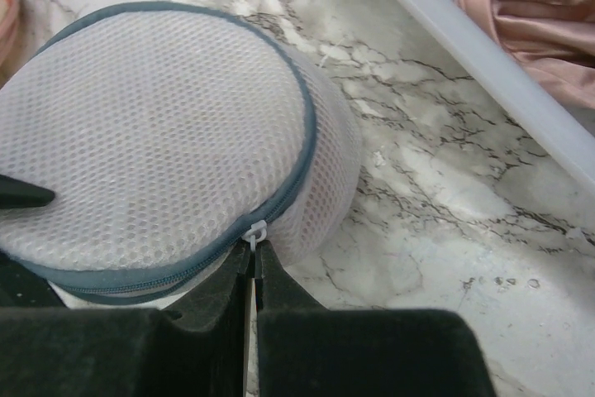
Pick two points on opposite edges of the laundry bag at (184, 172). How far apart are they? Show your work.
Real span ≈ 16.6 cm
Opposite edges: (18, 71), (312, 251)
Span in the image = √((312 - 18)² + (251 - 71)²) = 345 px
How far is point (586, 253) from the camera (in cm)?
20.8
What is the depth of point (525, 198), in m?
0.219
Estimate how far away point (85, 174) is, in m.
0.147
